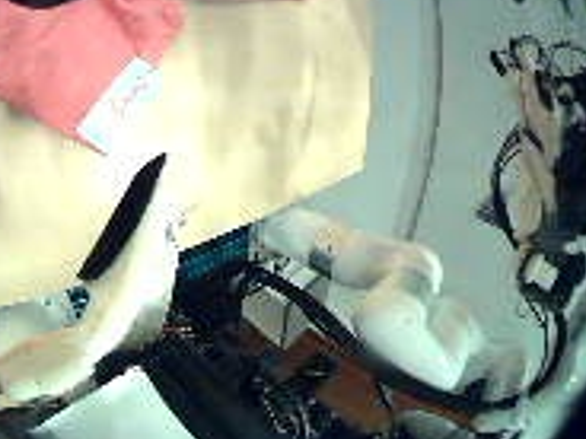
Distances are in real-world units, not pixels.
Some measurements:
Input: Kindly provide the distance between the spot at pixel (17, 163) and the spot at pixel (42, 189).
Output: 1.3 inches
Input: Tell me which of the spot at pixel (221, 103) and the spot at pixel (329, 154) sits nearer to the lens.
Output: The spot at pixel (221, 103)
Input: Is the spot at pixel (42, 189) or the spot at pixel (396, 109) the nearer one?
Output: The spot at pixel (42, 189)
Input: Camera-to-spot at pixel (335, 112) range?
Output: 19.1 inches
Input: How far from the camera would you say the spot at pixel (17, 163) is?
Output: 4.3 inches
